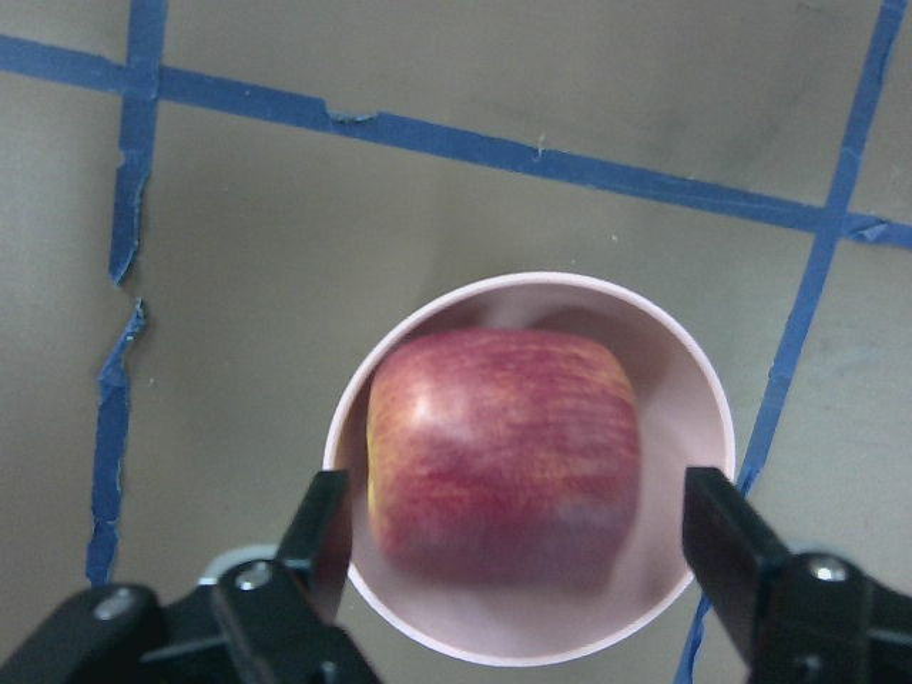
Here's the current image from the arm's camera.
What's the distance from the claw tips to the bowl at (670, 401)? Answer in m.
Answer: 0.079 metres
